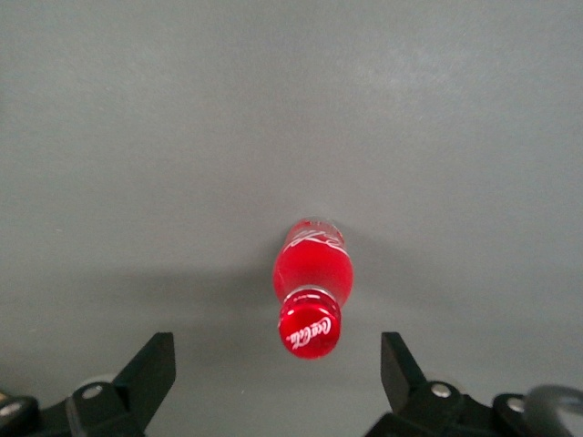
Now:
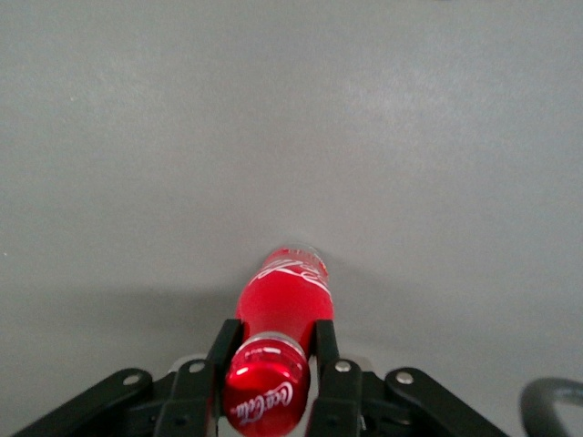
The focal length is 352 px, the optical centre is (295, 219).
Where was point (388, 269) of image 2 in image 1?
[397, 233]
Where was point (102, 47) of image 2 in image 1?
[132, 40]
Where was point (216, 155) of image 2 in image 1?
[240, 135]
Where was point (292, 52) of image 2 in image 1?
[306, 37]
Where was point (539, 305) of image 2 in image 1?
[532, 260]
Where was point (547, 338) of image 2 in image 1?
[538, 288]
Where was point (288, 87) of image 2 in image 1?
[303, 71]
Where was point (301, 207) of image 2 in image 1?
[318, 179]
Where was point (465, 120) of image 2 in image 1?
[465, 95]
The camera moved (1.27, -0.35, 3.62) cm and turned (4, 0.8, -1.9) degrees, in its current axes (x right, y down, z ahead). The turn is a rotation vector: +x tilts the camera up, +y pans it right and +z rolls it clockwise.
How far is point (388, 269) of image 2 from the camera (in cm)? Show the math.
In image 1: (397, 233)
Lens distortion: small
Corrected for the turn = (397, 233) rotated by (-4, -0.8, 1.9) degrees = (391, 261)
Parallax in y = 261 - 269 = -8 px, too small to triangulate
Estimated depth ≈ 29.2 cm
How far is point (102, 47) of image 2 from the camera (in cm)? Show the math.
In image 1: (132, 40)
Lens distortion: small
Corrected for the turn = (132, 40) rotated by (-4, -0.8, 1.9) degrees = (137, 64)
Parallax in x = 137 - 102 = 35 px
Pixels from centre = 137 - 295 = -158 px
Depth = (focal length · move right - pixels from centre · move ahead) / parallax = (352 · 1.27 - (-158) · 3.62) / 35 = (447.04 - (-571.96)) / 35 = 1019 / 35 = 29.1 cm
